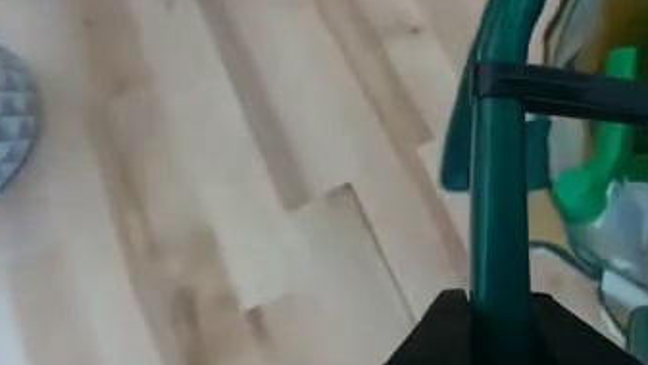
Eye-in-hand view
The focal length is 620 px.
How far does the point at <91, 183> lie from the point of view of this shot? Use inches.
The point at <91, 183> sits about 17.0 inches away.
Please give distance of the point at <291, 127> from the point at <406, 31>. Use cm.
Straight line: 9.6 centimetres.
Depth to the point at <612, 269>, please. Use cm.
About 22.1 centimetres from the camera.
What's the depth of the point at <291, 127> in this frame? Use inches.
The depth is 15.9 inches.
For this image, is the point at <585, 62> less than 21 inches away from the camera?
Yes.
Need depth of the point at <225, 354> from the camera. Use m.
I'd say 0.367 metres.
